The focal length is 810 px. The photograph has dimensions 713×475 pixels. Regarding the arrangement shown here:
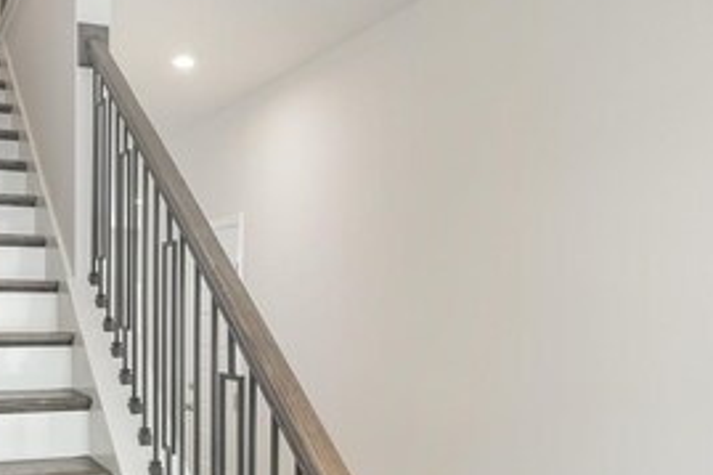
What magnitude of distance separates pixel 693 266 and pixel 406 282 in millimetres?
1155

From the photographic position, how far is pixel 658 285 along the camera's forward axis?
2.16 meters

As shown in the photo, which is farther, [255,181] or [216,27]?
[255,181]

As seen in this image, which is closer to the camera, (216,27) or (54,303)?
(54,303)

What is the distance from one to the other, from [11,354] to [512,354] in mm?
1556

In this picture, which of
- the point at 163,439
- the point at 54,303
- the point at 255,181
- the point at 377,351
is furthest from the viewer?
the point at 255,181

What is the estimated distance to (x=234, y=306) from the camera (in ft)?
5.07

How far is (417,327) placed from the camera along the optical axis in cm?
298

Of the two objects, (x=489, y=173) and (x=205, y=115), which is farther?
(x=205, y=115)

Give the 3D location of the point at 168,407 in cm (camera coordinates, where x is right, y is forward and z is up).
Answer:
(-48, 200, -43)

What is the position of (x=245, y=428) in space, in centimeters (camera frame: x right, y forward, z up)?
(-22, 157, -38)

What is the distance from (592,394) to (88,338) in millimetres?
1464

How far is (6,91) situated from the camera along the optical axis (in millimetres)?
3842

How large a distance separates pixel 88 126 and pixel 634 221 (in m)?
1.71

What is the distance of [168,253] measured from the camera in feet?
6.68

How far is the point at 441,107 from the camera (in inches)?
116

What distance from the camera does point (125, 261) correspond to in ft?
8.08

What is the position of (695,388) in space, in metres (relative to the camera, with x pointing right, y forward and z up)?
(0.81, 2.05, -0.37)

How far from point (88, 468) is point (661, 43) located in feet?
6.07

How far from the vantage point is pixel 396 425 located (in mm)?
3047

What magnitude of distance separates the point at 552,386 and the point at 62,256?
1674 millimetres

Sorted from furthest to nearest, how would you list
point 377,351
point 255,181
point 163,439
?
point 255,181 → point 377,351 → point 163,439

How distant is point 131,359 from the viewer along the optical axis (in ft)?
7.31
